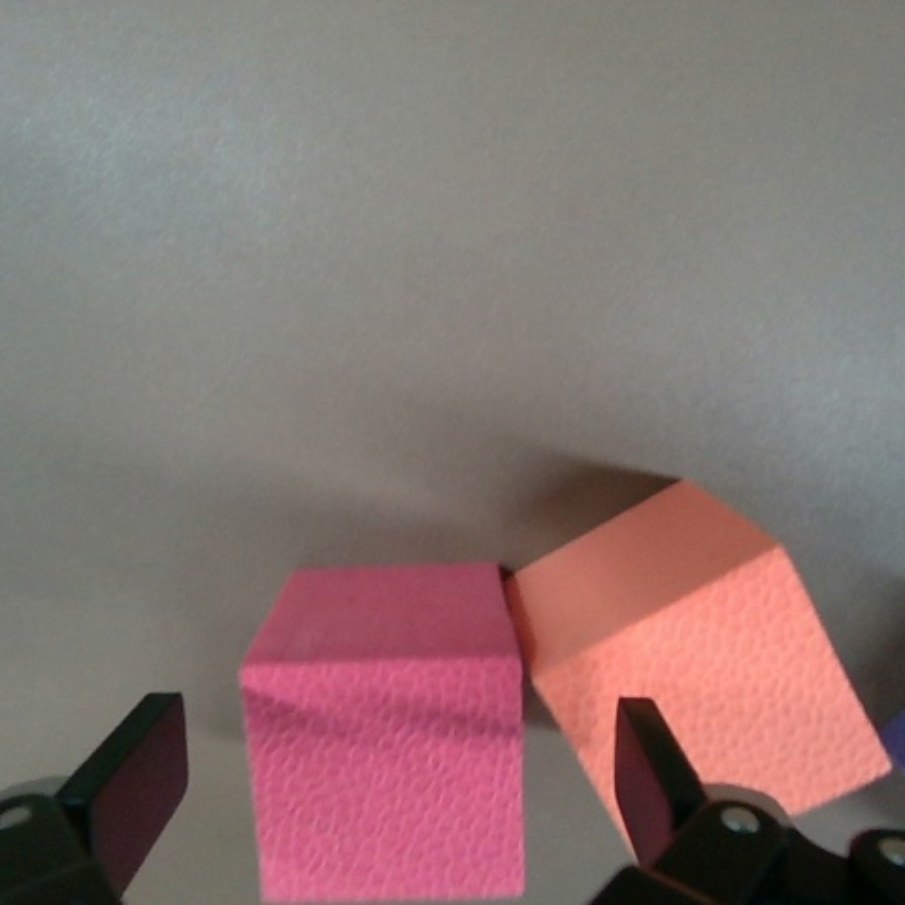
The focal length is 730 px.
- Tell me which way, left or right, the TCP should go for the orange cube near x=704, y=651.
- Right.
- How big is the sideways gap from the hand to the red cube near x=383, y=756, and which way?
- Left: 0.1in.
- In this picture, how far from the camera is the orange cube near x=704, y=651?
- 6.0in.
